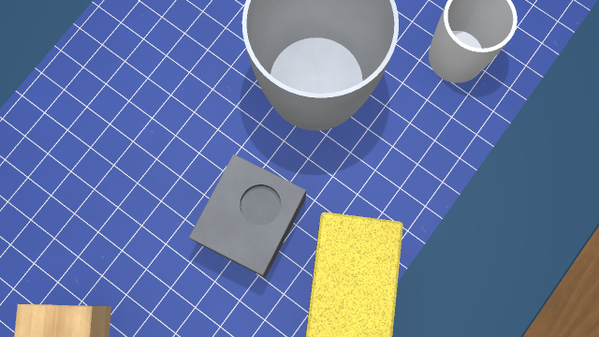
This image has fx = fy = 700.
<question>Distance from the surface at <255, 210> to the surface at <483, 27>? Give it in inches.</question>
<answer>roughly 8.9 inches</answer>
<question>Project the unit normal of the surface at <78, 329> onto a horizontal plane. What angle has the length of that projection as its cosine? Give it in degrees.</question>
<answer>roughly 90 degrees</answer>
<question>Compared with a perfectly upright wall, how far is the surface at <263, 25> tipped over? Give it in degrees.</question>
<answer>roughly 4 degrees</answer>
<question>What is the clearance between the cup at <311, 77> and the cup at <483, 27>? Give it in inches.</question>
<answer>roughly 1.7 inches</answer>
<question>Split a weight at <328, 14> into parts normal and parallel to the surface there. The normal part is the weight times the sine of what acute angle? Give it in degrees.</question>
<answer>roughly 6 degrees</answer>
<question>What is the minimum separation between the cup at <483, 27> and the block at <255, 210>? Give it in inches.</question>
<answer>roughly 5.7 inches</answer>
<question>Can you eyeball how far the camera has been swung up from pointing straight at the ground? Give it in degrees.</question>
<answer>roughly 11 degrees</answer>
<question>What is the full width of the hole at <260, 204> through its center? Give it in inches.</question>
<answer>roughly 1.2 inches</answer>
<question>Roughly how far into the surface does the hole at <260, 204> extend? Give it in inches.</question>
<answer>roughly 0.3 inches</answer>
